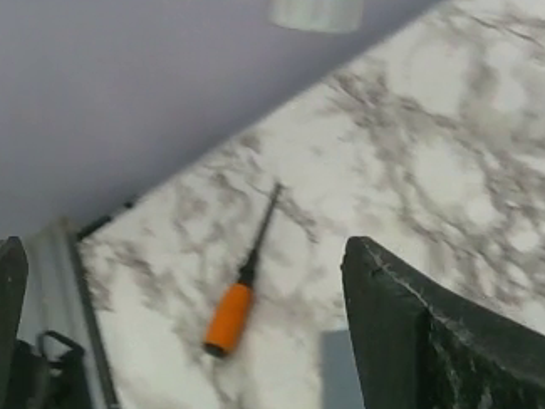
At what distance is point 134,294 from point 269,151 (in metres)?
0.203

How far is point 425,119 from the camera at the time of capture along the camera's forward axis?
64.2 centimetres

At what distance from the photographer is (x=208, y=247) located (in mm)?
655

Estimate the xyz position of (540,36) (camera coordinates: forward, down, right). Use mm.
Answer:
(646, -162, 256)

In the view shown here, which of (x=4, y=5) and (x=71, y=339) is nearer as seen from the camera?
(x=4, y=5)

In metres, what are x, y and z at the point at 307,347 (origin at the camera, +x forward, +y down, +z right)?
(0.546, 0.116, 0.027)

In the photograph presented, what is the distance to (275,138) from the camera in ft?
2.329

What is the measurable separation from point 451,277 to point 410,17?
0.376 metres

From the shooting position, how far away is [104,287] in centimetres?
67.9

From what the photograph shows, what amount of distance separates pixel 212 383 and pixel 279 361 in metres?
0.062

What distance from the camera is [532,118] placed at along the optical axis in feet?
1.947

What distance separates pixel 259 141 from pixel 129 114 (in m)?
0.146

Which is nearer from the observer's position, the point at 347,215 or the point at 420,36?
the point at 347,215

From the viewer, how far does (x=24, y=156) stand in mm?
696

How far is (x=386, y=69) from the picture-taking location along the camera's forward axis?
0.703 metres

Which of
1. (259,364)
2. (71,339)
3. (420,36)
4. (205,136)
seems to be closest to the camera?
(259,364)

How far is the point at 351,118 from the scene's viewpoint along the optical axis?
2.240 ft

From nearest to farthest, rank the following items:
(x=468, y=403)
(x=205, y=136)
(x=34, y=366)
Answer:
(x=468, y=403) < (x=34, y=366) < (x=205, y=136)

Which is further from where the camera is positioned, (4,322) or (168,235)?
(168,235)

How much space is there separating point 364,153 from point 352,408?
25.0cm

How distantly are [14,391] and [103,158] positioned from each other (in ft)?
1.063

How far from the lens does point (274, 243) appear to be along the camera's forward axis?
625 millimetres

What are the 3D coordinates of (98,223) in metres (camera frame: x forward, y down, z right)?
(0.762, 0.023, -0.206)
